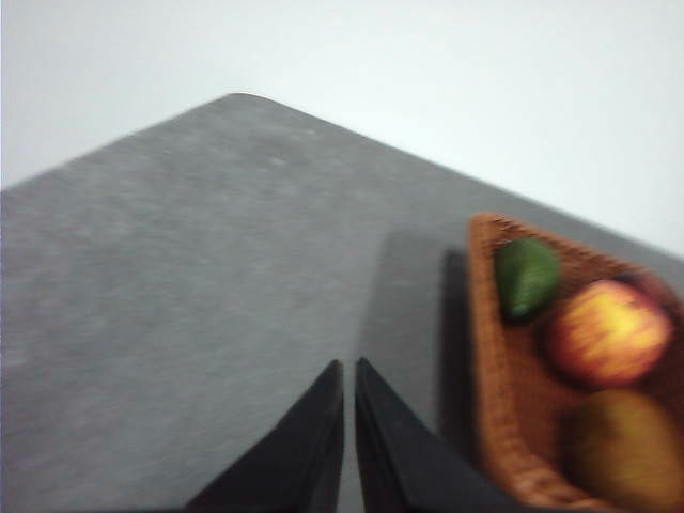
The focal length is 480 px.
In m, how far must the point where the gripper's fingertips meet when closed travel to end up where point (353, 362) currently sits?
0.192

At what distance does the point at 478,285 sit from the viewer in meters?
0.324

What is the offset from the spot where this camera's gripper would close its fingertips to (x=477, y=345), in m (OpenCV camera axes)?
(0.070, 0.020, 0.150)

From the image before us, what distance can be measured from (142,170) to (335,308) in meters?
0.215

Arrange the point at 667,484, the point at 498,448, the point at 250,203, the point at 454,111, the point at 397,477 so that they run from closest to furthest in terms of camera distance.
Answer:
the point at 397,477
the point at 498,448
the point at 667,484
the point at 250,203
the point at 454,111

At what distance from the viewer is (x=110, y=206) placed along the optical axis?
36.4cm

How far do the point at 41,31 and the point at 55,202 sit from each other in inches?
20.84

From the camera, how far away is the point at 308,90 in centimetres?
69.8

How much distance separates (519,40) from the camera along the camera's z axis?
0.627m

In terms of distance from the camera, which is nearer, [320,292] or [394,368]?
[394,368]

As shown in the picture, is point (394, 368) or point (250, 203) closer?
point (394, 368)

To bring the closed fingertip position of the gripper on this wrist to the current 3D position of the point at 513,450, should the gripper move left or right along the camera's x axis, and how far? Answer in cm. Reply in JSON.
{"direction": "right", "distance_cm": 7.0}

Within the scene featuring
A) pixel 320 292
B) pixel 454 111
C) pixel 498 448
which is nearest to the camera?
pixel 498 448

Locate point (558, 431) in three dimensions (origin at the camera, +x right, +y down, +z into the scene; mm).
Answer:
(131, 110, 308)

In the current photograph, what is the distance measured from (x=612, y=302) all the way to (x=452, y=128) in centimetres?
42.4

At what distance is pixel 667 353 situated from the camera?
1.255 feet

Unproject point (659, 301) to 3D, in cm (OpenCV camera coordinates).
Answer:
(24.1, 3.5, 37.9)

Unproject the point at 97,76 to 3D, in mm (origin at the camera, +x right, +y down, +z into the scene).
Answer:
(-379, -272, 734)

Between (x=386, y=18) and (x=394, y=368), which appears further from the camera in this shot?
(x=386, y=18)

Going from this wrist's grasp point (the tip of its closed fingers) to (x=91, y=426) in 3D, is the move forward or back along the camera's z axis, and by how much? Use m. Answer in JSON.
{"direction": "forward", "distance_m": 0.099}

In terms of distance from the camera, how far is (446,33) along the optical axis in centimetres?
63.6

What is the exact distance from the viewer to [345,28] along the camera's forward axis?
2.140 ft

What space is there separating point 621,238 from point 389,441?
742 millimetres

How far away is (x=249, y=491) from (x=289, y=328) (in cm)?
24.9

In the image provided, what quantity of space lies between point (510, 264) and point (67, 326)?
30.2 centimetres

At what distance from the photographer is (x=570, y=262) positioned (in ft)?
1.438

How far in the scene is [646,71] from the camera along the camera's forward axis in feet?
2.047
